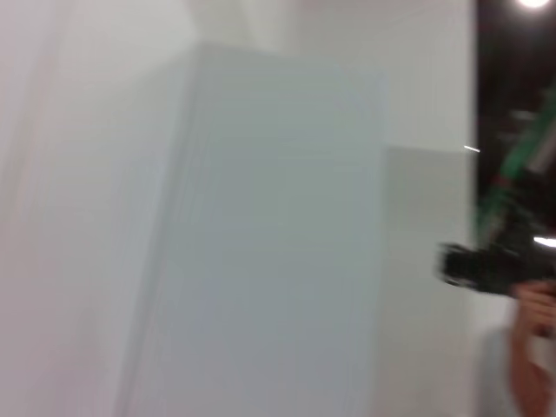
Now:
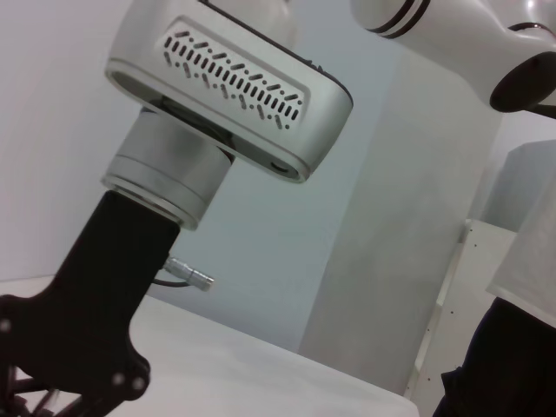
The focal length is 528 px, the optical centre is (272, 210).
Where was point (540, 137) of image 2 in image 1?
[497, 316]
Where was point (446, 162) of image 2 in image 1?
[425, 373]
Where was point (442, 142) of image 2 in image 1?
[415, 353]
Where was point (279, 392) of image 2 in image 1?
out of view
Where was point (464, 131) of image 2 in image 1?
[433, 338]
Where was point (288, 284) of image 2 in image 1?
out of view
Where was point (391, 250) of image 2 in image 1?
out of view
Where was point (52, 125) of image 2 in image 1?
out of view
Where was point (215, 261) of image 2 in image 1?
out of view
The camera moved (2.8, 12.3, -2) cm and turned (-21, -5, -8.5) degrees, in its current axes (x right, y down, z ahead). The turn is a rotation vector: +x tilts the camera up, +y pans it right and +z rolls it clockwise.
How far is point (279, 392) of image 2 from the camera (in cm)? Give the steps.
In image 1: out of view, so can't triangulate
Depth by eye ≈ 67.0 cm
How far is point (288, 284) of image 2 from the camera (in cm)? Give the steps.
In image 1: out of view, so can't triangulate
Depth by eye ≈ 93.8 cm
